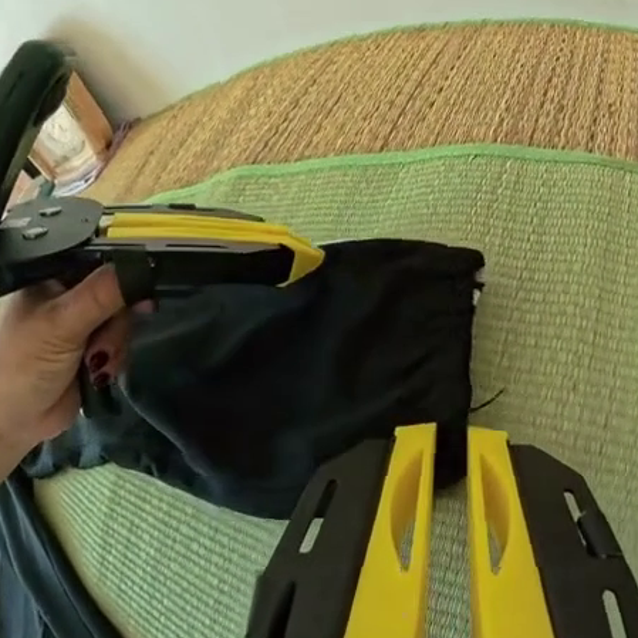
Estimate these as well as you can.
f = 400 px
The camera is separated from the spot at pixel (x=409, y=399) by 0.19 meters.
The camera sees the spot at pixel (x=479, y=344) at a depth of 0.20 meters.
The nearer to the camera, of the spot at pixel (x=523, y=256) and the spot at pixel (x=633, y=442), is the spot at pixel (x=633, y=442).
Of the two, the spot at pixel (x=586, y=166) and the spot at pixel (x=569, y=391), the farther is the spot at pixel (x=586, y=166).
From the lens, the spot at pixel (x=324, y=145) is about 0.38 meters away.
